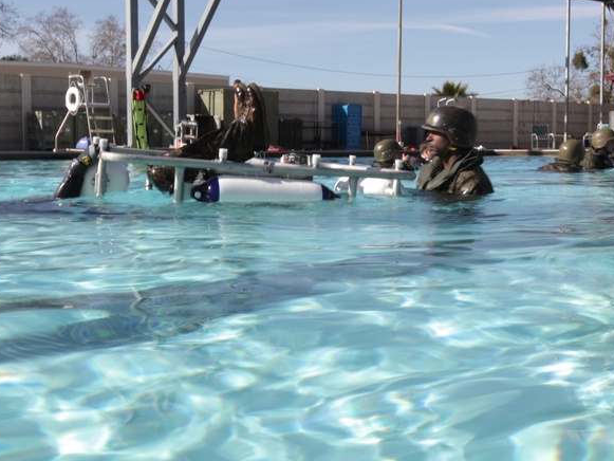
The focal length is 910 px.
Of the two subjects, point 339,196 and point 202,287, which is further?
point 339,196

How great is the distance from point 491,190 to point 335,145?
2172 cm

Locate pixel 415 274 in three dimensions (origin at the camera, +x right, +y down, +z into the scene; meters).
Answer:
(0.66, 0.26, 5.49)

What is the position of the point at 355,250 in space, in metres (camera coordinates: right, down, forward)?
(0.35, 0.14, 6.55)

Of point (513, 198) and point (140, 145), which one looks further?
point (140, 145)

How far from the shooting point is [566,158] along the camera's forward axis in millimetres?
16817

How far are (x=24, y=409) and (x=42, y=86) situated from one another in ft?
84.0

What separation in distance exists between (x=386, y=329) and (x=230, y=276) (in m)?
1.60

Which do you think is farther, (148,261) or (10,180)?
(10,180)

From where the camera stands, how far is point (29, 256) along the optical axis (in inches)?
246

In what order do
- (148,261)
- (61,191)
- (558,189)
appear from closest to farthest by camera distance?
1. (148,261)
2. (61,191)
3. (558,189)

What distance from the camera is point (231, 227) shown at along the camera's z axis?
7.89 m

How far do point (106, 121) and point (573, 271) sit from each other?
2174 cm

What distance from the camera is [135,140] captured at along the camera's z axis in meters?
17.3

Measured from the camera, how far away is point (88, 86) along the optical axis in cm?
2073

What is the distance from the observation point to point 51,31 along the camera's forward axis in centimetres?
5390

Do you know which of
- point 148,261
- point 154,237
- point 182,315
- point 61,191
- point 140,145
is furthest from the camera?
point 140,145

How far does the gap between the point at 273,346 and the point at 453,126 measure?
6712mm

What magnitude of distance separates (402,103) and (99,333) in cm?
3111

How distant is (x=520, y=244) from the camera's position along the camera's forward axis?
6903mm

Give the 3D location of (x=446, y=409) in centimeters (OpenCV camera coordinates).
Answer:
(46, 59, 300)

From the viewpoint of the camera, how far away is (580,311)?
4.39 meters

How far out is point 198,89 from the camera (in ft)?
95.3
